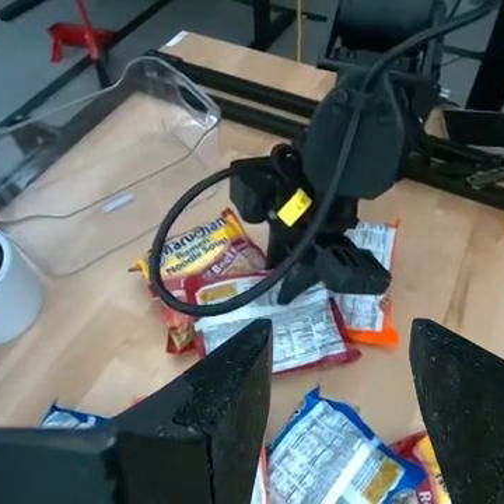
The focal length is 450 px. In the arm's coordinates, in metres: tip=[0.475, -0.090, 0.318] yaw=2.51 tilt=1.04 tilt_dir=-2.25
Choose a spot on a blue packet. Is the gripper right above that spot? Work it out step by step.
Blue packet: at (328, 455)
Where the gripper would land: below the picture
Gap right in the picture ≈ 0.034 m
Gap up in the picture ≈ 0.053 m
Picture right, in the arm's axes = (cos(yaw), sin(yaw)) = (cos(2.51), sin(2.51)) = (-0.807, 0.590)
Picture up, in the arm's axes = (-sin(yaw), cos(yaw)) = (-0.590, -0.807)
Move = gap right × picture right + gap up × picture up = 0.034 × (-0.807, 0.590) + 0.053 × (-0.590, -0.807) = (-0.059, -0.023) m
Target = tip + move = (0.475, -0.090) + (-0.059, -0.023) = (0.416, -0.113) m
Length of the move = √((-0.059)² + (-0.023)²) = 0.063 m
Lined up (within 0.02 m)? 0.063 ≥ 0.02, so no
